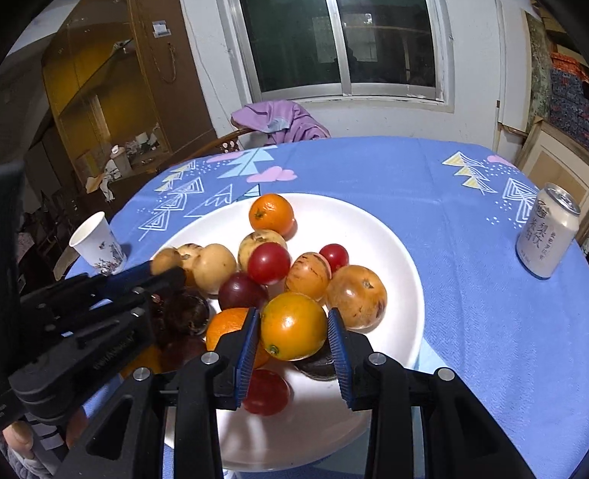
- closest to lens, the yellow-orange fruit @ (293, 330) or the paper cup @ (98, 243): yellow-orange fruit
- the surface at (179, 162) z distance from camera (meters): 0.98
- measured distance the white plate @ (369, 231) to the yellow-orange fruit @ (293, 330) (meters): 0.13
